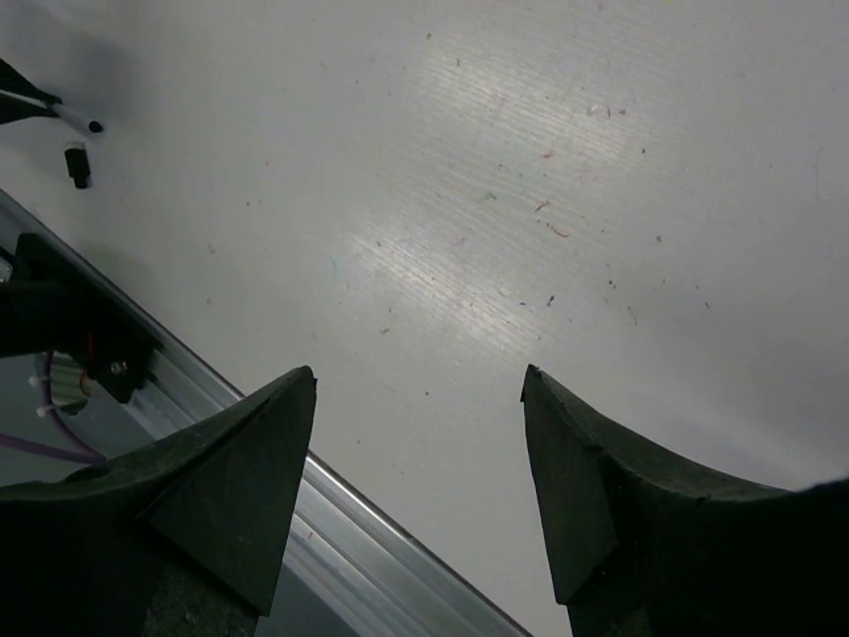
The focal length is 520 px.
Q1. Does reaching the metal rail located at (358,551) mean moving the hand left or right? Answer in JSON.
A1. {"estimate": "left"}

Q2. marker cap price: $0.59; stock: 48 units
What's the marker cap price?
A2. $0.59

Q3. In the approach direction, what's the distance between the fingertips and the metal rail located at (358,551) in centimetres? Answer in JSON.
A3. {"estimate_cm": 2.4}

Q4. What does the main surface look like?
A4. It's a whitish, flat surface scattered with small coloured specks and marks.

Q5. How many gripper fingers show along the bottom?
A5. Two

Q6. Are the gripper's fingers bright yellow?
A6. No, the gripper's fingers are black or very dark.

